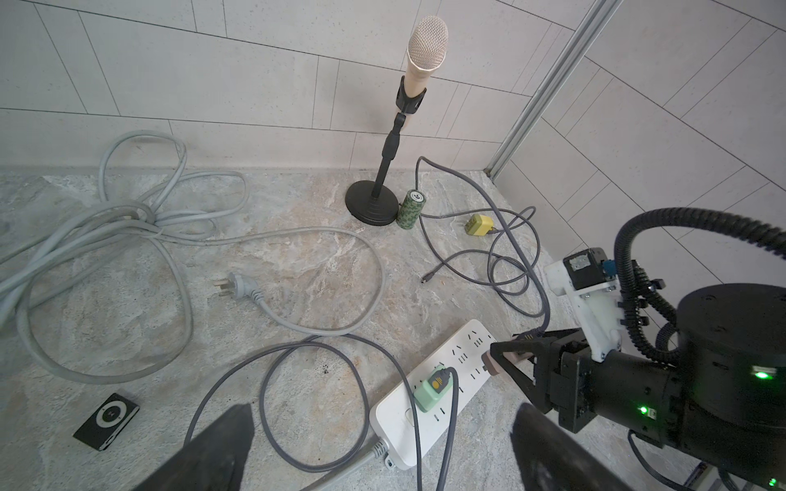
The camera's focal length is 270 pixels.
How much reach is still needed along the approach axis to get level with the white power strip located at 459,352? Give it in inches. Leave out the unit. 9.3
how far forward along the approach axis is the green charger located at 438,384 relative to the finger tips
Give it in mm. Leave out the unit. 146
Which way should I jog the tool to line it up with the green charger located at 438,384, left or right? right
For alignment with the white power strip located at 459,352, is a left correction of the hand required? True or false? false
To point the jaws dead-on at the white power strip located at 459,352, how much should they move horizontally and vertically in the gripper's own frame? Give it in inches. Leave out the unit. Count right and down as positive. [4.5, 8.2]
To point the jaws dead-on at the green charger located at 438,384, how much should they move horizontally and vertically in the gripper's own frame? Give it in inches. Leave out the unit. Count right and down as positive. [2.4, 6.4]
